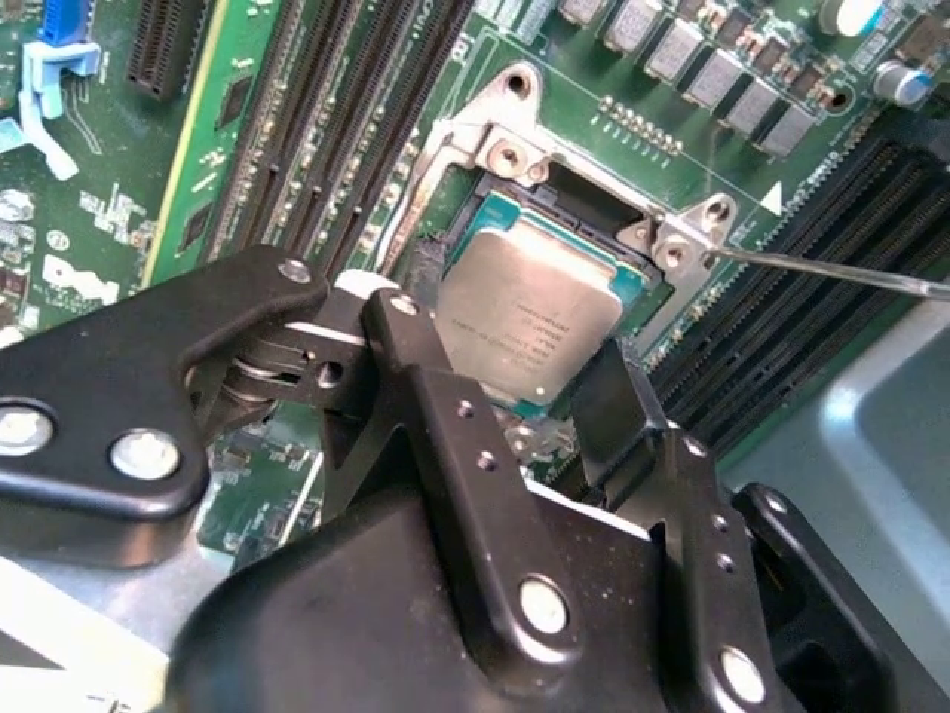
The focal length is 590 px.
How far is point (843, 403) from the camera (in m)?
0.164
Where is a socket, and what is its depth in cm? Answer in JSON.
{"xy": [572, 193], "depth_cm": 13.5}
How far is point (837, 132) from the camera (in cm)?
12.9
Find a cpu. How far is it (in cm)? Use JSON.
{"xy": [535, 306], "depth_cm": 14.5}
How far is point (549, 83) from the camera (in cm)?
12.4
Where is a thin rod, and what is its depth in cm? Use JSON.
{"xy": [831, 272], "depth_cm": 10.8}
